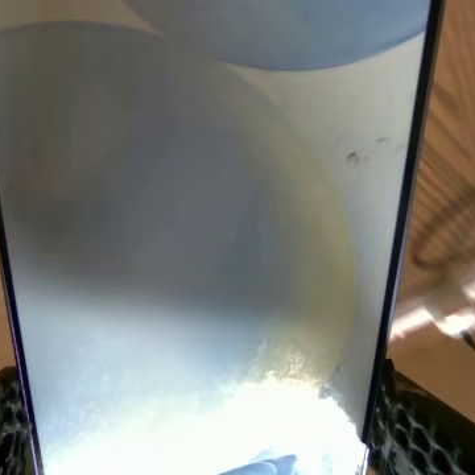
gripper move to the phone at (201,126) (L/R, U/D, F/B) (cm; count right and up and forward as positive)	0.0, 5.7, 0.3
